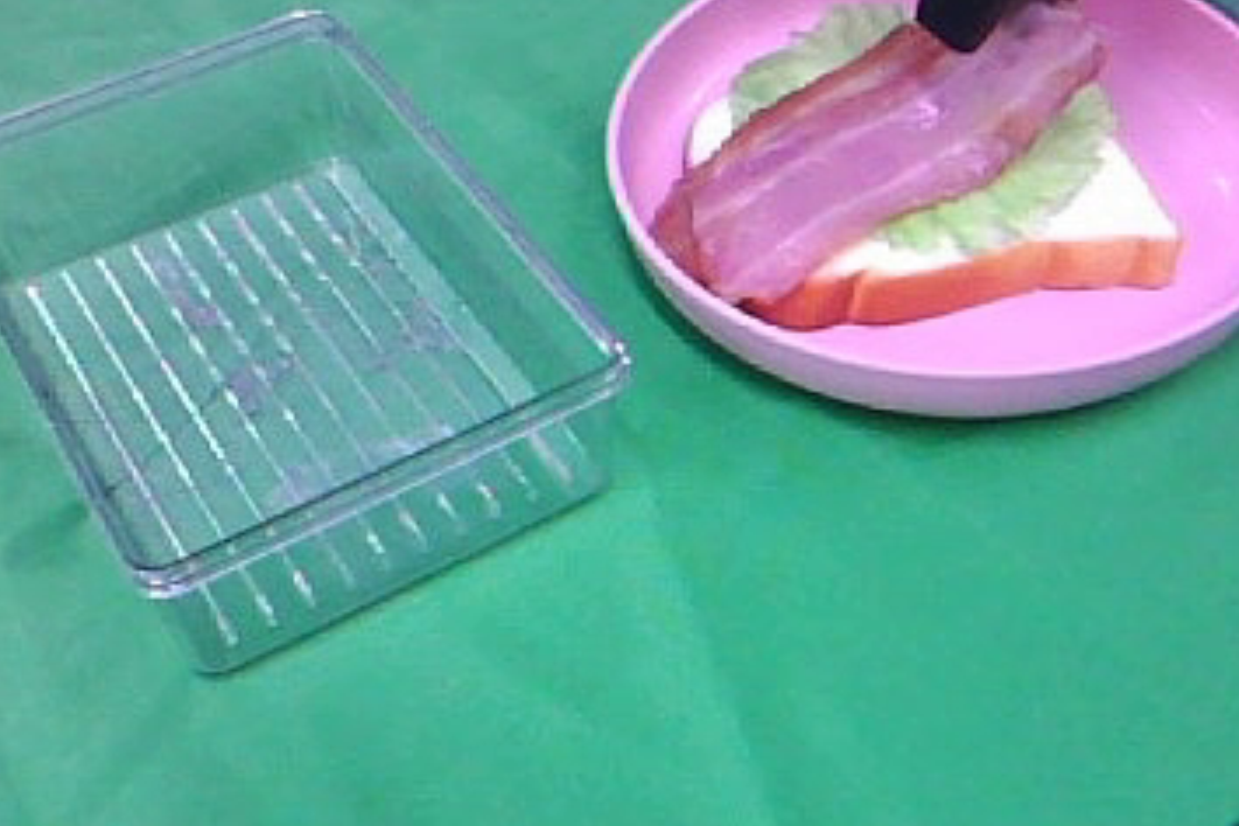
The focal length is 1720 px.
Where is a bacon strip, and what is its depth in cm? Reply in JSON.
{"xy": [901, 131], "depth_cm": 51.4}
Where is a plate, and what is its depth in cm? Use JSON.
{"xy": [1212, 113], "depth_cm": 54.6}
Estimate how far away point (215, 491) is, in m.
0.47
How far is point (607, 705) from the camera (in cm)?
42.7
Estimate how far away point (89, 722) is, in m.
0.43
